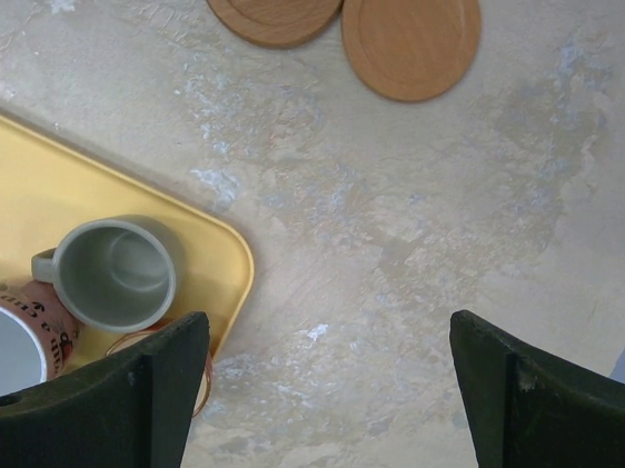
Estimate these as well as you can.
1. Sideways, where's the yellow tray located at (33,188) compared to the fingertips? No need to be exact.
0.19 m to the left
